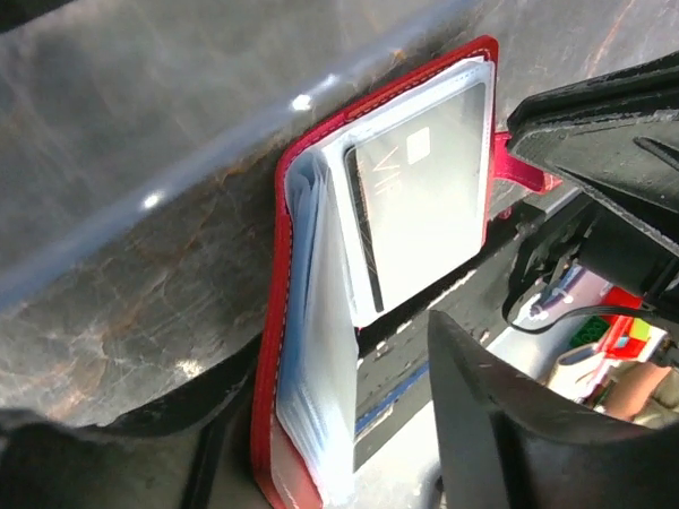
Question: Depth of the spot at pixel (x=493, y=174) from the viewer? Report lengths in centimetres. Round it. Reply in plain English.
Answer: Close to 20 cm.

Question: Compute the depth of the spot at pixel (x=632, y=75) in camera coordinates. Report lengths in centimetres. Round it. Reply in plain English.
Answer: 14 cm or so.

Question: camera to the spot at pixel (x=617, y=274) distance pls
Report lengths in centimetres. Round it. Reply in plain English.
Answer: It's roughly 35 cm from the lens.

